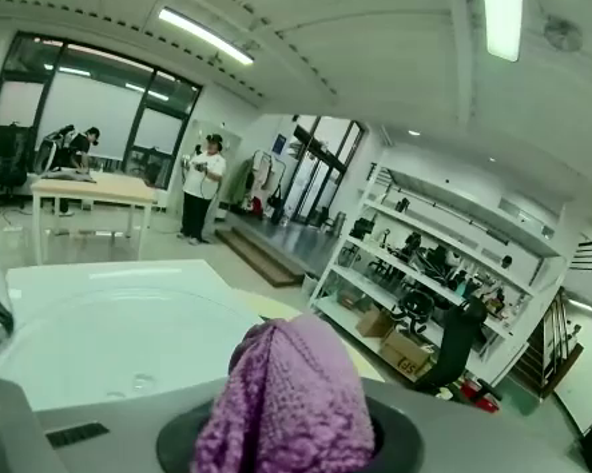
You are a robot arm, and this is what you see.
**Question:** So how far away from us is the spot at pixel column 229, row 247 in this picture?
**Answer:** 318.9 cm.

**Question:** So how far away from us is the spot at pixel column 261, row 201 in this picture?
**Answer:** 488.5 cm.

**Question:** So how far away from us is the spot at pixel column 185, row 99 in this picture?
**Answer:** 323.7 cm.

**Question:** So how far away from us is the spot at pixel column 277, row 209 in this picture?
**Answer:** 528.8 cm.

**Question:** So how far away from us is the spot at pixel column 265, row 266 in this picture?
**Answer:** 278.0 cm.

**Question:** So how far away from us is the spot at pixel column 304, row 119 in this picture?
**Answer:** 524.0 cm.

